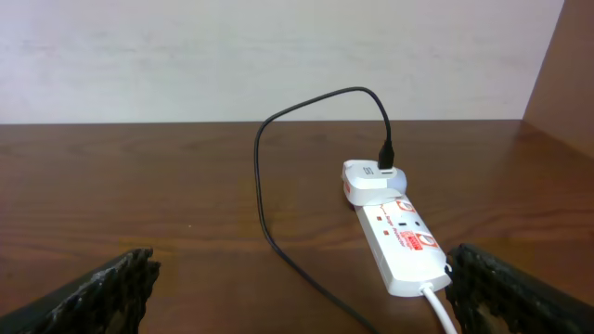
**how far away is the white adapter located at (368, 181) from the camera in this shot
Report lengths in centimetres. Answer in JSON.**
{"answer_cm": 34.2}

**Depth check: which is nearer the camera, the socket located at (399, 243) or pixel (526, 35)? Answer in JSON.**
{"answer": "socket located at (399, 243)"}

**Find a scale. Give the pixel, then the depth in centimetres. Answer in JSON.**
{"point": null, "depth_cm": null}

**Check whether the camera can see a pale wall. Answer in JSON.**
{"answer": true}

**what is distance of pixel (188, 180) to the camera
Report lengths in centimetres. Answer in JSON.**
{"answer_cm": 42.9}

